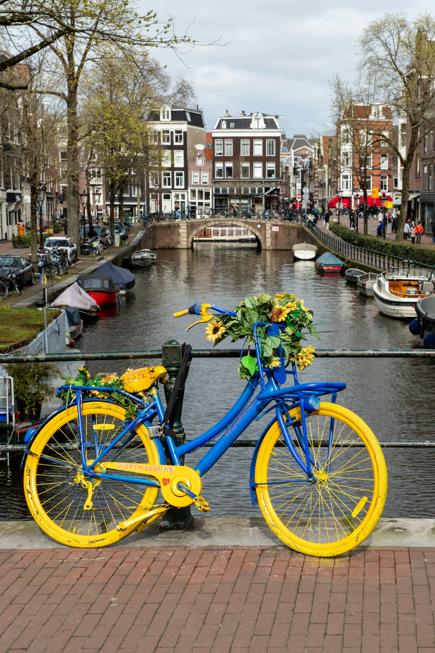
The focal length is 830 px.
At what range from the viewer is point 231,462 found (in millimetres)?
13242

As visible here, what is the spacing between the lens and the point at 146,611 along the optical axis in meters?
3.70

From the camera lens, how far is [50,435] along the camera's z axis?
4496 mm

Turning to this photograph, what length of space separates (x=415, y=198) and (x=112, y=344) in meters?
45.3

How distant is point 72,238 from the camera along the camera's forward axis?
4212 centimetres

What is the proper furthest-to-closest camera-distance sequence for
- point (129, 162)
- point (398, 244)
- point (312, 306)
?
point (129, 162) > point (398, 244) > point (312, 306)

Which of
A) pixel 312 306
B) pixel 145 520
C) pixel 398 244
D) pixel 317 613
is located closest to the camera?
pixel 317 613

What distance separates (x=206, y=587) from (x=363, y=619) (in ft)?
2.48

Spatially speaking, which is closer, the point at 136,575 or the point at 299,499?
the point at 136,575

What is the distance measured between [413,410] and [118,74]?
28.6ft

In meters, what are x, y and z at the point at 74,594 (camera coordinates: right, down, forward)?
(-0.67, 1.26, 3.88)

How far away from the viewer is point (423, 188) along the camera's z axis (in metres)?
61.2

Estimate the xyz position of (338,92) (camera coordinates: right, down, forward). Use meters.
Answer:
(7.75, -14.99, 52.84)

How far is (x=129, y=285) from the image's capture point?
36.3 metres

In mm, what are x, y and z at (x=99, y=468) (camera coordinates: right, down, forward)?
(-650, 779, 4547)

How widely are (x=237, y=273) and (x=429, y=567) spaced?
4448cm

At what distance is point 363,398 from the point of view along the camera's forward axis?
1777 cm

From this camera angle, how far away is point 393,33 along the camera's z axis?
143ft

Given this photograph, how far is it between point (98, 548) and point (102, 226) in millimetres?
57777

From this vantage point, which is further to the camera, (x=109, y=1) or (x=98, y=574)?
(x=109, y=1)

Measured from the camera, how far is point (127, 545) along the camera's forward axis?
4.45m

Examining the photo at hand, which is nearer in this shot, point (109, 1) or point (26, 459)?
point (26, 459)

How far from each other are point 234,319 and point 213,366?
16.8 m
